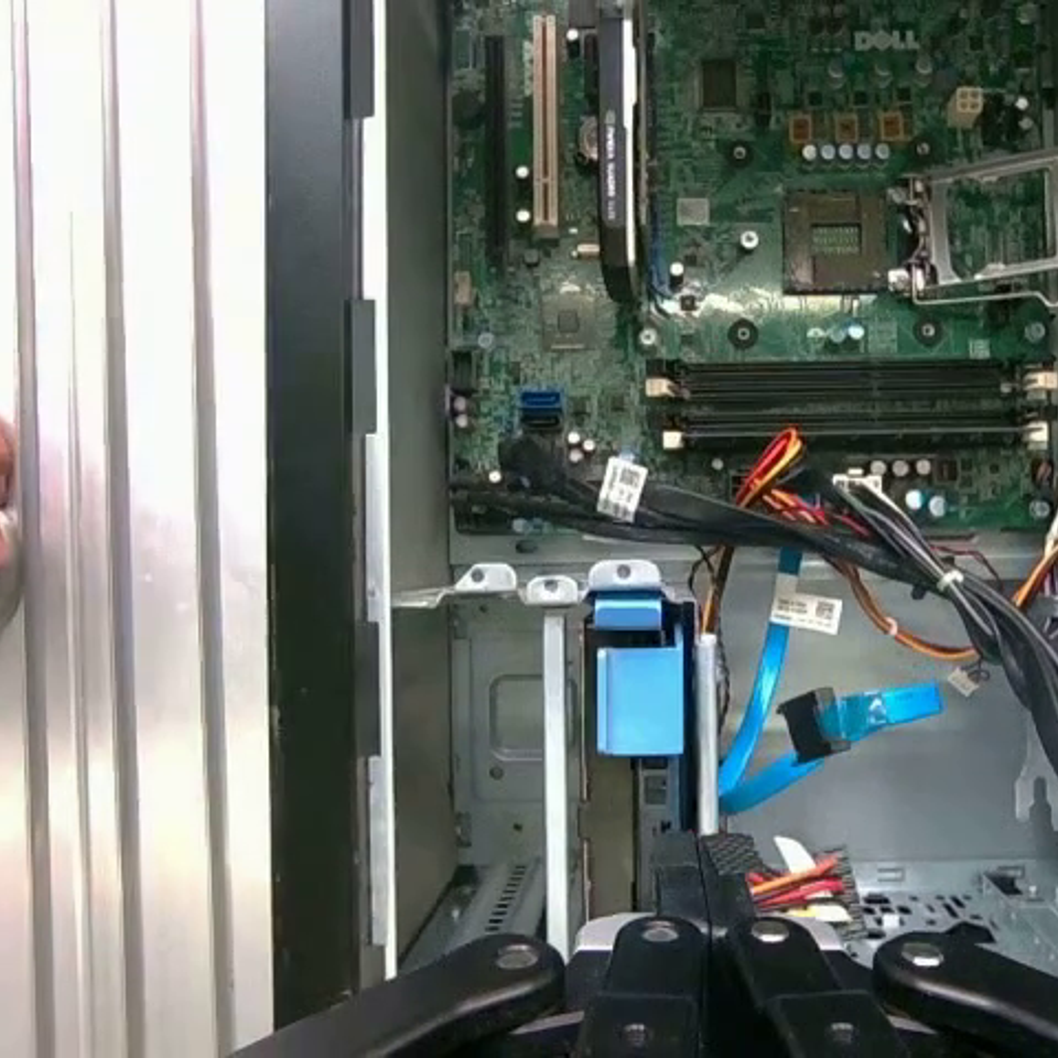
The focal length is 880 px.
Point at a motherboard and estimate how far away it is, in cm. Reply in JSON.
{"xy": [748, 219], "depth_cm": 35.7}
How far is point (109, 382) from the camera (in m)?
0.38
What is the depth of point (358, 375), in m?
0.20
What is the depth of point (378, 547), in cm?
20.7
